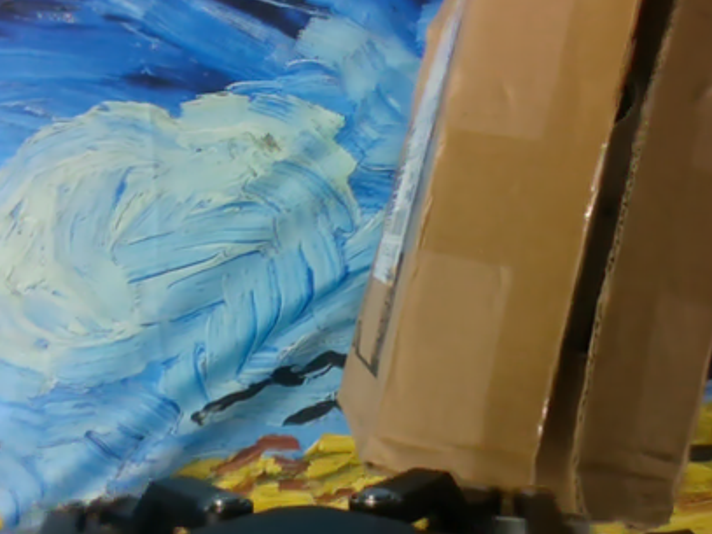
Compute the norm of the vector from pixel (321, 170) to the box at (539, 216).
16.7cm.
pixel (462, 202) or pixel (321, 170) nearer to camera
Pixel (462, 202).
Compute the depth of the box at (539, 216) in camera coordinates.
27.6cm.
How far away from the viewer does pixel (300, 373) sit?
41.5cm.
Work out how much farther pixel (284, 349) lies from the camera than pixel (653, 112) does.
14.8cm.
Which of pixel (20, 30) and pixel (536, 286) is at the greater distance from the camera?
Pixel (20, 30).
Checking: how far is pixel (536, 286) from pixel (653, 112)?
6.9cm.
